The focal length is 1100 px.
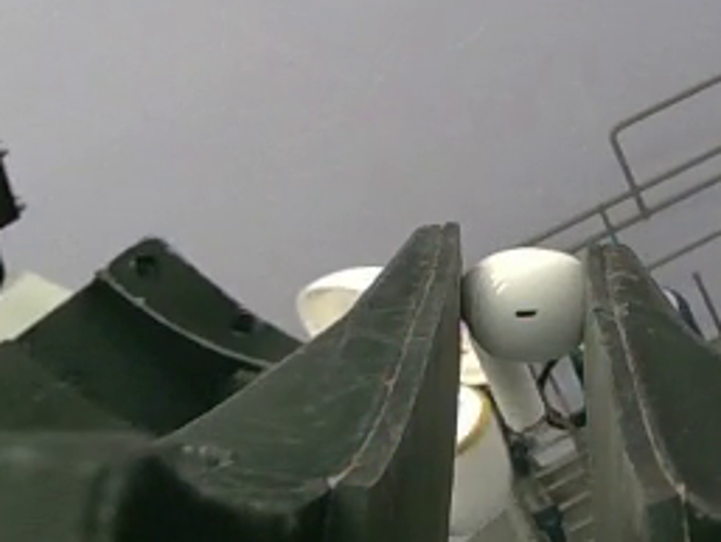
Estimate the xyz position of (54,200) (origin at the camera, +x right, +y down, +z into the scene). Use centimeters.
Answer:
(-19.3, -4.7, 74.1)

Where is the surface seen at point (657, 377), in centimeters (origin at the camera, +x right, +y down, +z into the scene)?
(2.6, 0.9, 9.3)

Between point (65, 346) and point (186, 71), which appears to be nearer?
point (65, 346)

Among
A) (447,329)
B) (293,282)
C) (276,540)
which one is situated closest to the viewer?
(276,540)

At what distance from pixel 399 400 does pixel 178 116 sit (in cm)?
68.2

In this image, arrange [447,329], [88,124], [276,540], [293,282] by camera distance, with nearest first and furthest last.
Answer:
1. [276,540]
2. [447,329]
3. [88,124]
4. [293,282]

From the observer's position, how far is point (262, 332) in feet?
0.976

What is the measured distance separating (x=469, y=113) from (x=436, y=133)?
3.1 cm

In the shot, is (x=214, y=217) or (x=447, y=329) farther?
(x=214, y=217)

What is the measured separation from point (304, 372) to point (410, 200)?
28.27 inches

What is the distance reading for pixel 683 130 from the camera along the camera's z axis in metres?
0.882

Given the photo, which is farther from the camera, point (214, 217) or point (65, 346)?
point (214, 217)

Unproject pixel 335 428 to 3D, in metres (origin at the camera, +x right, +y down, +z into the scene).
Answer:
(-0.002, 0.012, 0.085)

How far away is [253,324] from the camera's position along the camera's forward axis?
11.85 inches

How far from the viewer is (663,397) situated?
89mm

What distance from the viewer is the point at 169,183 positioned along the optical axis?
758mm

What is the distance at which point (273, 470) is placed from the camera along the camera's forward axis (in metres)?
0.077

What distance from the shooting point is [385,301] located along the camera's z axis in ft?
0.386

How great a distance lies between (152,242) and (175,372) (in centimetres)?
3.6

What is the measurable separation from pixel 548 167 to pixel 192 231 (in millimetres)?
274

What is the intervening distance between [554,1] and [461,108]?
0.375ft

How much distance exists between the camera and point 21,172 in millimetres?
733

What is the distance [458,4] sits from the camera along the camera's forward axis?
80.2 cm
